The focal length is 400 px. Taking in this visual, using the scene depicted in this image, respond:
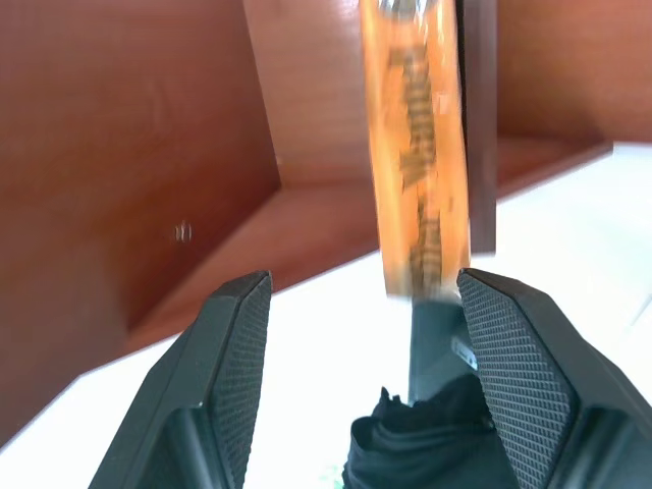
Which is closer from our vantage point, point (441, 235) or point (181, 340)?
point (181, 340)

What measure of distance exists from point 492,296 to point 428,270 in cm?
3.5

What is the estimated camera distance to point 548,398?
0.217 ft

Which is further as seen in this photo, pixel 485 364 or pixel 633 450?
pixel 485 364

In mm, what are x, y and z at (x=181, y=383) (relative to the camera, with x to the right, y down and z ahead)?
(-24, 23, 65)

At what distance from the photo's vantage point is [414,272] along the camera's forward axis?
0.126m

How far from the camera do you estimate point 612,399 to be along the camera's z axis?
0.198ft

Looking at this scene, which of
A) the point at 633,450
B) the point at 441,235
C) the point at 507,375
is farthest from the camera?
the point at 441,235

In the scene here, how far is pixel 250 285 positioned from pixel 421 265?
0.185ft

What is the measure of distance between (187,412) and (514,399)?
0.195 feet

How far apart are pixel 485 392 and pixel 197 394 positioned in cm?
6.3

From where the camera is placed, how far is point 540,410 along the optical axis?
0.068 metres

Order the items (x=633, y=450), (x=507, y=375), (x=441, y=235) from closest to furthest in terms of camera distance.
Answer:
1. (x=633, y=450)
2. (x=507, y=375)
3. (x=441, y=235)

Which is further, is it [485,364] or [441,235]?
[441,235]

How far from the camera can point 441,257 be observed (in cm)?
12.2

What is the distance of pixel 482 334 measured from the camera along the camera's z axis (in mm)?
94

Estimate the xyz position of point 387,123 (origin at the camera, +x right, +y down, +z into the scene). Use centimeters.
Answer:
(1.8, -3.6, 11.8)

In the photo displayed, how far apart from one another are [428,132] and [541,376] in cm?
7.3

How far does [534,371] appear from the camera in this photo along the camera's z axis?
70mm

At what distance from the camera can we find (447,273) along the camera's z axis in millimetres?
123

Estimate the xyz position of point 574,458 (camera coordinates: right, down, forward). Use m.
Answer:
(0.040, 0.034, 0.063)

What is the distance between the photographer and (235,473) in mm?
71

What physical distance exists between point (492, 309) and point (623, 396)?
0.031m
